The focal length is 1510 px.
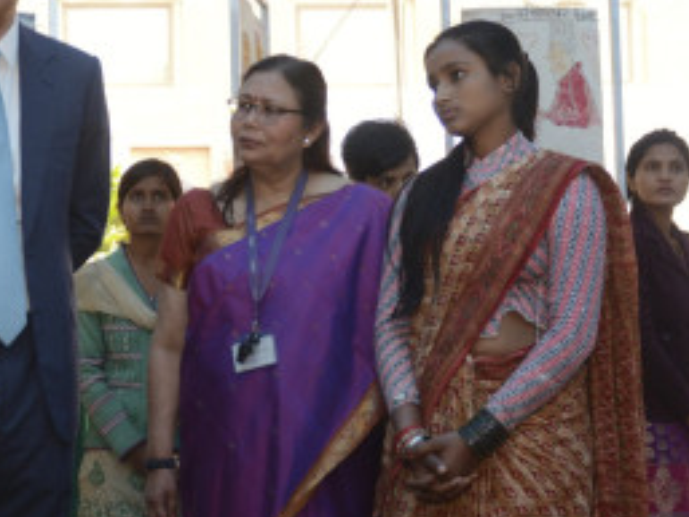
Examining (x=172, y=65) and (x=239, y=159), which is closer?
(x=239, y=159)

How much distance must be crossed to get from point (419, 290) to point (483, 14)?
5.96 ft

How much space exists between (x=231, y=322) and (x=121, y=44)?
960 centimetres

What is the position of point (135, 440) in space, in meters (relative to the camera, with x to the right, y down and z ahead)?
(-0.49, 0.42, 3.49)

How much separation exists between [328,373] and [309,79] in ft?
1.88

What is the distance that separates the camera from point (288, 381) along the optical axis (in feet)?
9.02

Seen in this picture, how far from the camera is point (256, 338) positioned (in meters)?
2.77

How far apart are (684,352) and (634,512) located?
1375 millimetres

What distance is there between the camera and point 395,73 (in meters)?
9.79

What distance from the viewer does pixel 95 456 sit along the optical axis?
3559 millimetres

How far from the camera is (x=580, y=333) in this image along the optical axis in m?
2.61

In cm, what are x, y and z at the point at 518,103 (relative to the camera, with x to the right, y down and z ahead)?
(31, -28, 283)

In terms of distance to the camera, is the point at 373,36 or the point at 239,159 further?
the point at 373,36

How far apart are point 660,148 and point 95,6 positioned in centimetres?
803

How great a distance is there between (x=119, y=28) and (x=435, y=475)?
33.1ft

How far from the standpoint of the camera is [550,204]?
105 inches

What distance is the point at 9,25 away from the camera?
2548 millimetres

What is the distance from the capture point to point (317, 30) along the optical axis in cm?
1100

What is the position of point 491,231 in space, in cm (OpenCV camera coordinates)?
(25, -4, 267)

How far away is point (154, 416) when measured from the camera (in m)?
3.01
